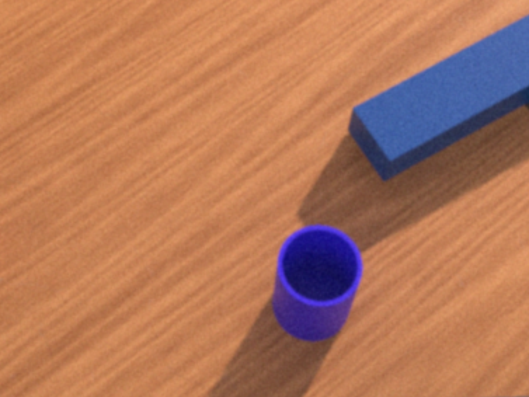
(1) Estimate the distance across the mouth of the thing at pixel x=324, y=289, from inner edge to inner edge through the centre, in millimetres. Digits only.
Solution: 32
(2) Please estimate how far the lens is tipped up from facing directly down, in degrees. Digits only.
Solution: 23
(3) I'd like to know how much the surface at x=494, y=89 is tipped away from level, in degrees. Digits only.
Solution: 0
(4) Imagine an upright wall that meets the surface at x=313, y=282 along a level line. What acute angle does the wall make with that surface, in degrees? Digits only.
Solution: 90
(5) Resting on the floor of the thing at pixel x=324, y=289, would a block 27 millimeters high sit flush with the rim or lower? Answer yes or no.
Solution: Yes.
